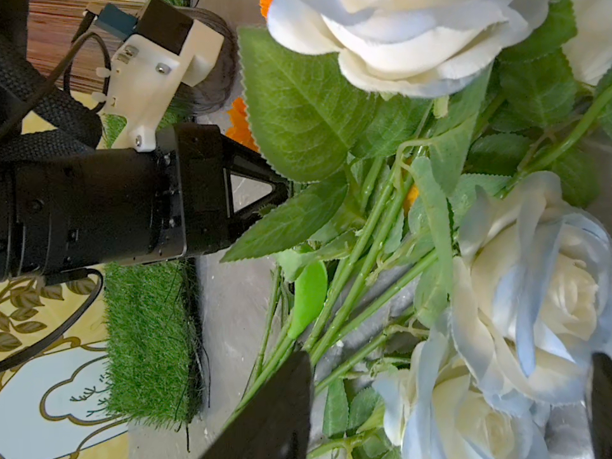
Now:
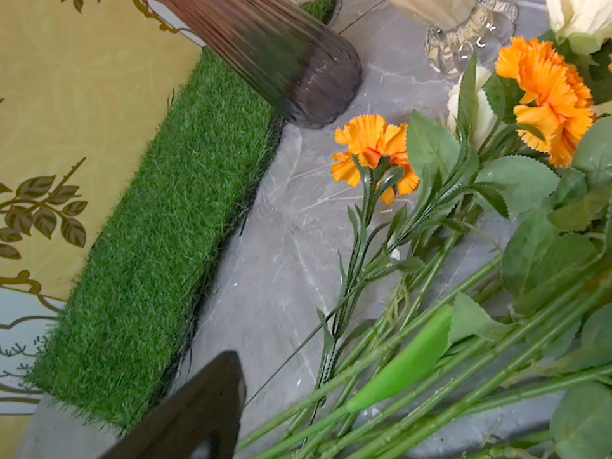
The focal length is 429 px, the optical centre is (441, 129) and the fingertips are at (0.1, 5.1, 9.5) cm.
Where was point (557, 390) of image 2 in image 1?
[419, 272]
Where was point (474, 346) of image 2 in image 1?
[341, 265]
